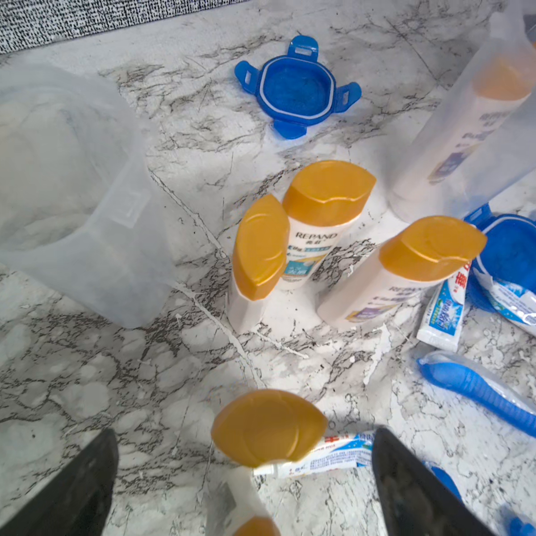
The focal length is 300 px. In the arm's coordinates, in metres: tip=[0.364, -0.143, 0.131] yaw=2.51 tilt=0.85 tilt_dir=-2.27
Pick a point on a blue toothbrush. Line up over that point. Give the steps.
Blue toothbrush: pixel (453, 373)
Where the gripper would land: (225, 419)
Offset right in the image ≈ 0.160 m
Offset up in the image ≈ 0.028 m
Image right, in the arm's axes = (cos(yaw), sin(yaw)) = (cos(2.51), sin(2.51)) = (-0.807, 0.590)
Image up, in the arm's axes = (-sin(yaw), cos(yaw)) = (-0.590, -0.807)
Move = offset right × image right + offset up × image up = 0.160 × (-0.807, 0.590) + 0.028 × (-0.590, -0.807) = (-0.146, 0.072) m
New position = tip + move = (0.364, -0.143) + (-0.146, 0.072) = (0.218, -0.071) m
Distance to move = √((-0.146)² + 0.072²) = 0.163 m
Already lined up (within 0.02 m)? 0.163 ≥ 0.02, so no
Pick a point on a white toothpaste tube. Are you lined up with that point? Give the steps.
White toothpaste tube: pixel (438, 332)
Where the gripper would land: (225, 419)
Offset right in the image ≈ 0.163 m
Offset up in the image ≈ 0.057 m
Image right, in the arm's axes = (cos(yaw), sin(yaw)) = (cos(2.51), sin(2.51)) = (-0.807, 0.590)
Image up, in the arm's axes = (-sin(yaw), cos(yaw)) = (-0.590, -0.807)
Move = offset right × image right + offset up × image up = 0.163 × (-0.807, 0.590) + 0.057 × (-0.590, -0.807) = (-0.165, 0.050) m
New position = tip + move = (0.364, -0.143) + (-0.165, 0.050) = (0.199, -0.093) m
Distance to move = √((-0.165)² + 0.050²) = 0.172 m
Lined up (within 0.02 m)? 0.172 ≥ 0.02, so no
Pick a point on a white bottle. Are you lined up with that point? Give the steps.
White bottle: pixel (438, 242)
Where the gripper would land: (225, 419)
Offset right in the image ≈ 0.087 m
Offset up in the image ≈ 0.071 m
Image right, in the arm's axes = (cos(yaw), sin(yaw)) = (cos(2.51), sin(2.51)) = (-0.807, 0.590)
Image up, in the arm's axes = (-sin(yaw), cos(yaw)) = (-0.590, -0.807)
Move = offset right × image right + offset up × image up = 0.087 × (-0.807, 0.590) + 0.071 × (-0.590, -0.807) = (-0.112, -0.006) m
New position = tip + move = (0.364, -0.143) + (-0.112, -0.006) = (0.252, -0.149) m
Distance to move = √((-0.112)² + (-0.006)²) = 0.112 m
Lined up (within 0.02 m)? 0.112 ≥ 0.02, so no
